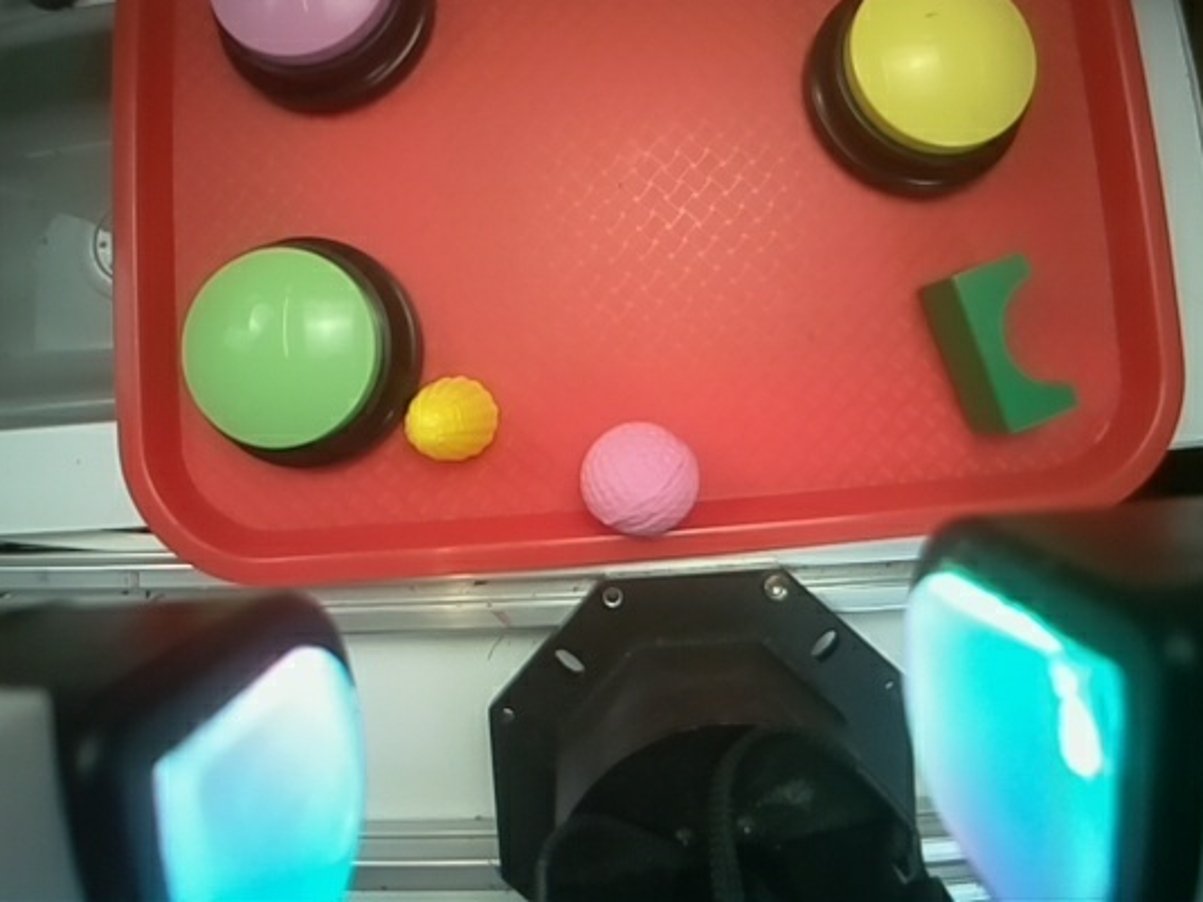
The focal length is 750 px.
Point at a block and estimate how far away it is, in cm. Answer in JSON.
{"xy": [992, 343], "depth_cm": 27.0}
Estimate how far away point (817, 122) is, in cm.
29.3
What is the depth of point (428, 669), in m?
0.29
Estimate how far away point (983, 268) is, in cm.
27.3
